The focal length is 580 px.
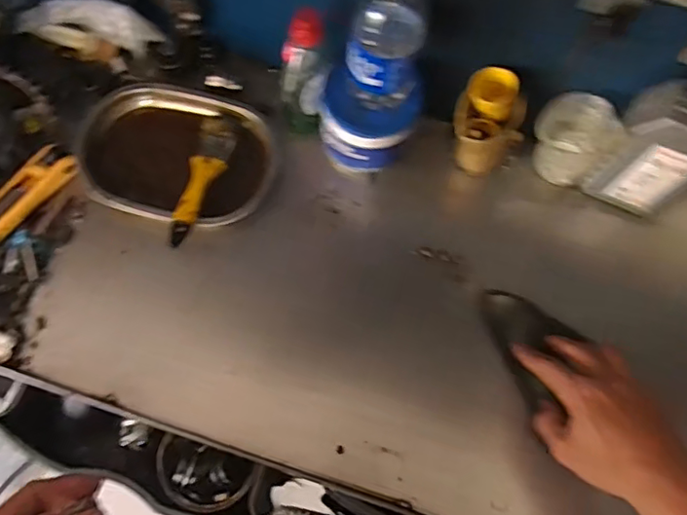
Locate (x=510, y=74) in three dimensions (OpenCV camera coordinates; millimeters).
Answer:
(162, -179, 563)

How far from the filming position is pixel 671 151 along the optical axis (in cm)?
54.1

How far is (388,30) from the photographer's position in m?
0.484

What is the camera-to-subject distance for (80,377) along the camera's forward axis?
22.17 inches

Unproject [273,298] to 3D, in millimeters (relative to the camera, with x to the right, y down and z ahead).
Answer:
(-71, 41, 585)

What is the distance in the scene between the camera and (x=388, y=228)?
0.629m

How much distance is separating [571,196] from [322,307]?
318 mm

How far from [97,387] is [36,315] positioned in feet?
0.346

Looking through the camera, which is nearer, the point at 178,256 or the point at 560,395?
the point at 560,395

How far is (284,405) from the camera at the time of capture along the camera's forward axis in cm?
55.2

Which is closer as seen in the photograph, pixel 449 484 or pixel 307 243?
pixel 449 484

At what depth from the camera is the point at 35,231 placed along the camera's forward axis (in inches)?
24.08

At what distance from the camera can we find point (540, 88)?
0.562 metres

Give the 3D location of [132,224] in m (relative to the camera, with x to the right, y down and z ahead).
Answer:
(-0.223, -0.035, 0.600)

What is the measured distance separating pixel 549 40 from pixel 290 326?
36.4cm

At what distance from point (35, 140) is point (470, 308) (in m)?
0.508

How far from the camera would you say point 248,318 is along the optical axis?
0.576 meters

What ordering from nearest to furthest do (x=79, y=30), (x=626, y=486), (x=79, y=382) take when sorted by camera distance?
1. (x=626, y=486)
2. (x=79, y=382)
3. (x=79, y=30)

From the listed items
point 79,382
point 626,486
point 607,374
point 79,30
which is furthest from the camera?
point 79,30

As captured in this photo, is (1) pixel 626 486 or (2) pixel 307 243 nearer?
(1) pixel 626 486

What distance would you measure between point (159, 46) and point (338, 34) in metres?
0.238

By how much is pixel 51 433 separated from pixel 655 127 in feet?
2.249

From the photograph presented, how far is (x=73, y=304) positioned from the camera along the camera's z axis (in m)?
0.590
